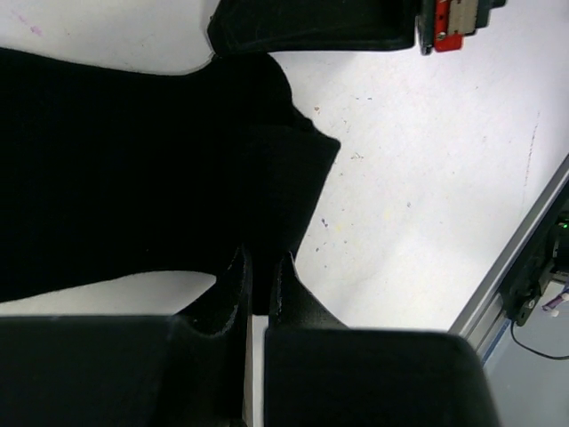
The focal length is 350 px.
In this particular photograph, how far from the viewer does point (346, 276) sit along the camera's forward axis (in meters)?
0.221

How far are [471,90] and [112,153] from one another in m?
0.251

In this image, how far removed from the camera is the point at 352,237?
8.56 inches

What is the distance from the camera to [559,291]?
40.6 cm

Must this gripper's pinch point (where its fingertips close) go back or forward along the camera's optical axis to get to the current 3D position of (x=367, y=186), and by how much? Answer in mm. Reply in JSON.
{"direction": "forward", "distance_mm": 67}

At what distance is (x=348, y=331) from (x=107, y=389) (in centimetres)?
2.2

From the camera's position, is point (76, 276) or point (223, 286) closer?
point (223, 286)

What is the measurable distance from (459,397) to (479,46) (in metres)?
0.294

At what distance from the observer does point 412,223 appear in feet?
0.813

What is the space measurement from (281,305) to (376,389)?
0.189ft

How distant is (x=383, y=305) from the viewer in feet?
0.812

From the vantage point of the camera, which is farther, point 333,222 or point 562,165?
point 562,165

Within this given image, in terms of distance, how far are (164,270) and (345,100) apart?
0.429 ft

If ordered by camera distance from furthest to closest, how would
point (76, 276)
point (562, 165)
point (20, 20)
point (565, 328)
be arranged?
point (565, 328) → point (562, 165) → point (76, 276) → point (20, 20)

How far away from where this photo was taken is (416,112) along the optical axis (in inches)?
8.98

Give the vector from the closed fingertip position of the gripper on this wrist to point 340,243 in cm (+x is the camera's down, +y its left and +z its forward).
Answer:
(-0.1, -4.1, 6.3)

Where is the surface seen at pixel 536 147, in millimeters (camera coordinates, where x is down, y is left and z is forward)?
(-66, -245, 333)

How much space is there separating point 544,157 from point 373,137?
0.248 m

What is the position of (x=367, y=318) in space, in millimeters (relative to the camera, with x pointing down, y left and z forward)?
(71, -59, 241)

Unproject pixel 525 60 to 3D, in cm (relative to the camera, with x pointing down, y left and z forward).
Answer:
(-13.2, -20.6, 29.2)

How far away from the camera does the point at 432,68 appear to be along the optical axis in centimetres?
22.9

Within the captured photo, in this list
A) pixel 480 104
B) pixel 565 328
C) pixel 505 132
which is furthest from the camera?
pixel 565 328

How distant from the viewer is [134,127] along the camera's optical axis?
0.135 m

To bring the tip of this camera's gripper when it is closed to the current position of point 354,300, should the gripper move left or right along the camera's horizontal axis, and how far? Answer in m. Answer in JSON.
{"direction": "right", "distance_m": 0.053}

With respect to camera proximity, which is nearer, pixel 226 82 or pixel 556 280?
pixel 226 82

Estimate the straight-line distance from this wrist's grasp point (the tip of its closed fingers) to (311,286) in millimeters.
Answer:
66

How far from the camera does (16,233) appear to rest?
0.121m
